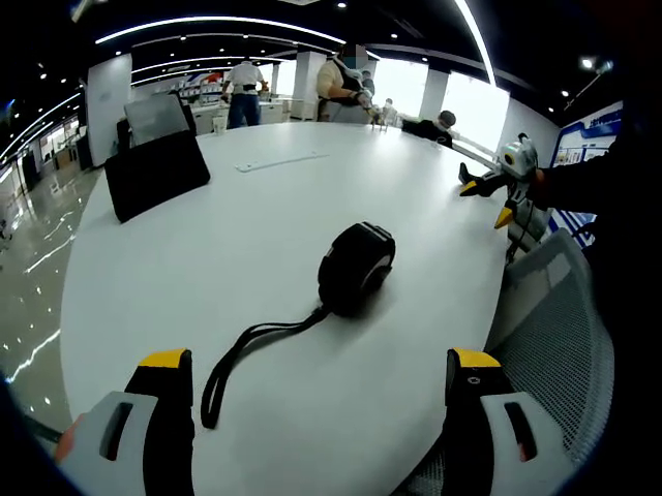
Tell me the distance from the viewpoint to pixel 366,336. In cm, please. 21.3
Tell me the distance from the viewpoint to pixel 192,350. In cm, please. 16.8
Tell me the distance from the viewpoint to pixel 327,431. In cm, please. 13.6
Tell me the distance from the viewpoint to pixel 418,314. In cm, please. 24.1
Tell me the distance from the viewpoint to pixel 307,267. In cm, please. 27.7
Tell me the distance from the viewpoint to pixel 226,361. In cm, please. 16.2
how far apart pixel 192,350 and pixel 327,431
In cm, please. 14.4
